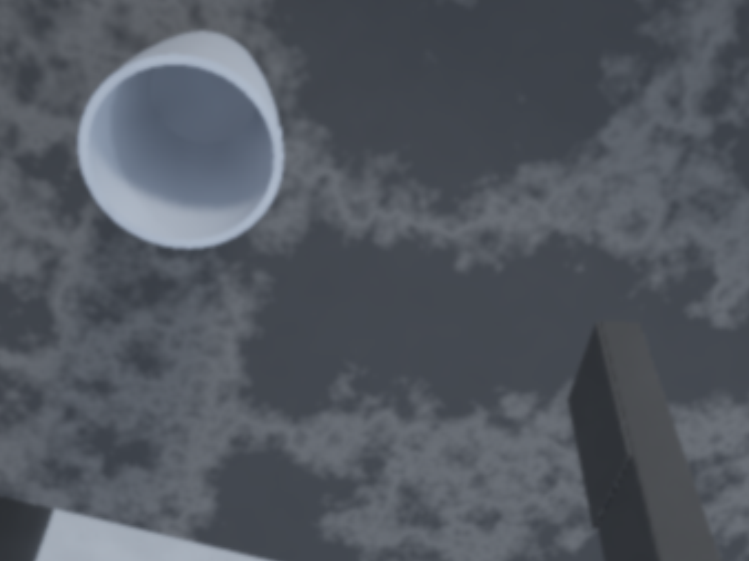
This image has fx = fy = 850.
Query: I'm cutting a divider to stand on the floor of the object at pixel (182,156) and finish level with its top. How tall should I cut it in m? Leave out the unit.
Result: 0.070
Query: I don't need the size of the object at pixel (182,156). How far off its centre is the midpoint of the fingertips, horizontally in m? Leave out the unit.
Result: 0.029
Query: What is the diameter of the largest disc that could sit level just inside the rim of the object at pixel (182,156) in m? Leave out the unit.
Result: 0.052
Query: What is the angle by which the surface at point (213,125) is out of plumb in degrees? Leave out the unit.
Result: 90
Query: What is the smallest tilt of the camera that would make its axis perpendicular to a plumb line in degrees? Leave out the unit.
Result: 63
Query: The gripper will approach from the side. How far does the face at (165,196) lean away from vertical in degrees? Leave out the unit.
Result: 5
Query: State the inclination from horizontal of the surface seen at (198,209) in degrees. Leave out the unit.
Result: 85
